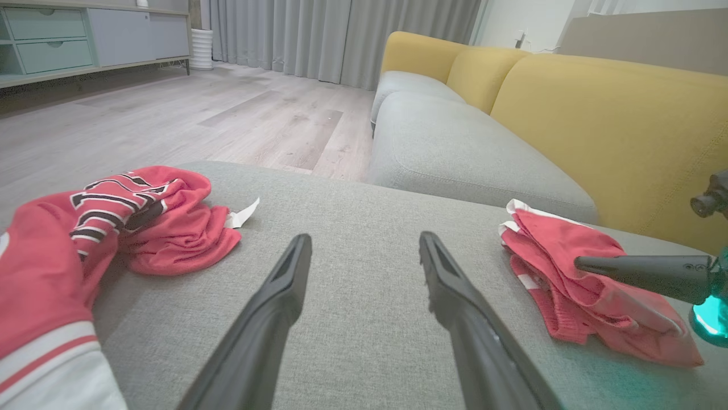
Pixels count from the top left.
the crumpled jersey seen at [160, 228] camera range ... 23.0cm
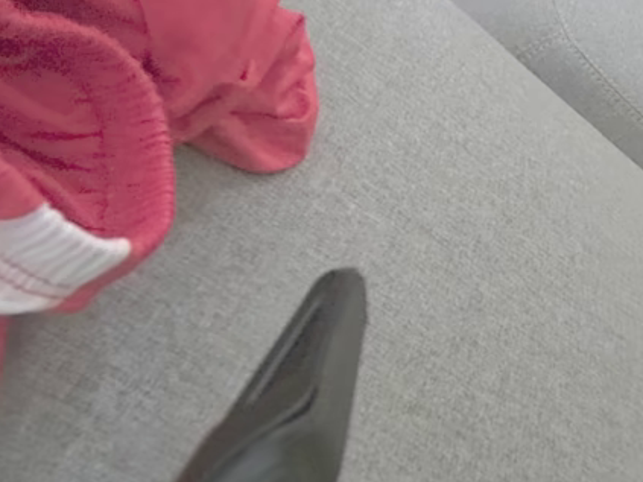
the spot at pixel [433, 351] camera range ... 23.5cm
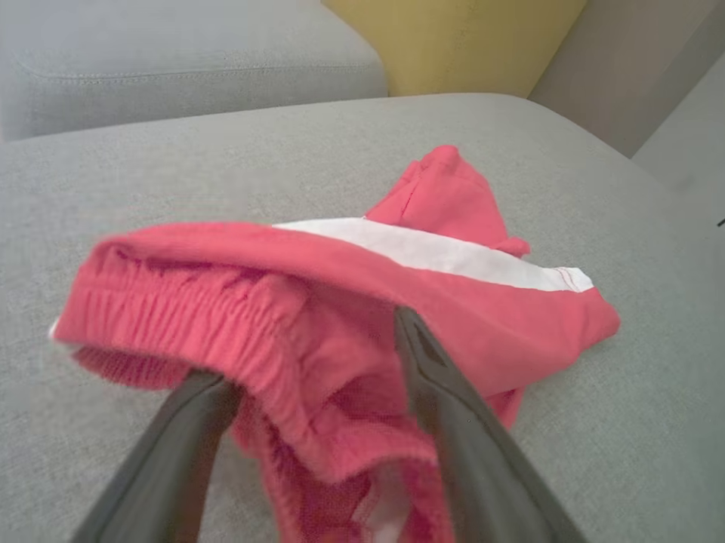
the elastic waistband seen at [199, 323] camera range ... 8.6cm
